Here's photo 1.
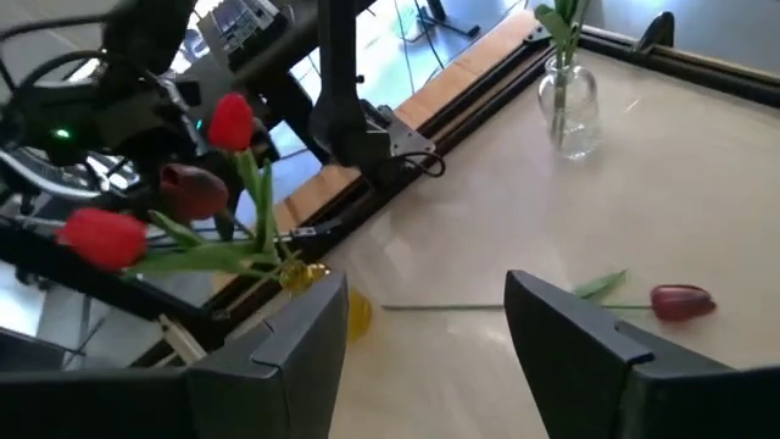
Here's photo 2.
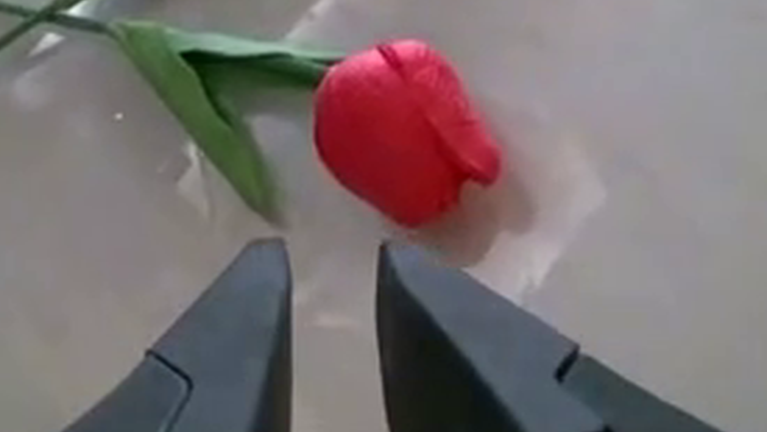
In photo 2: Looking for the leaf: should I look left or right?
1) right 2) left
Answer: 2
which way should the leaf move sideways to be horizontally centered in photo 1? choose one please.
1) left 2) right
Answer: 1
